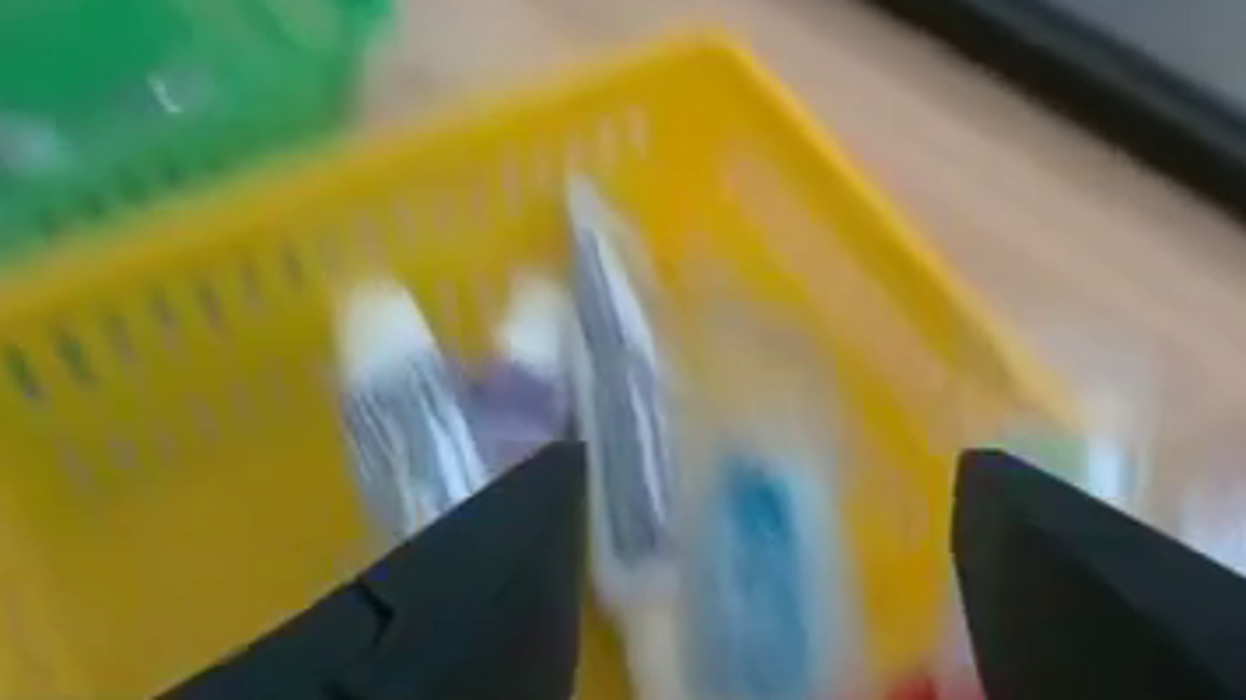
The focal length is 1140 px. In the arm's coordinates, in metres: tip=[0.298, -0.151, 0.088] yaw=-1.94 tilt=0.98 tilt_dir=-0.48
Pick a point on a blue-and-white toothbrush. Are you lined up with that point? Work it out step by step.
Blue-and-white toothbrush: pixel (754, 575)
Spot straight below the gripper: (736, 594)
Gap right in the image: about 0.002 m
Gap up in the image: about 0.002 m
Image right, in the arm's axes = (cos(yaw), sin(yaw)) = (cos(-1.94), sin(-1.94)) = (-0.361, -0.933)
Image up, in the arm's axes = (-sin(yaw), cos(yaw)) = (0.933, -0.361)
Move = gap right * image right + gap up * image up = 0.002 * (-0.361, -0.933) + 0.002 * (0.933, -0.361) = (0.001, -0.003) m
New position = tip + move = (0.298, -0.151) + (0.001, -0.003) = (0.299, -0.154) m
Length of the move = sqrt(0.001^2 + (-0.003)^2) = 0.003 m
Lined up (within 0.02 m)? 0.003 < 0.02, so yes
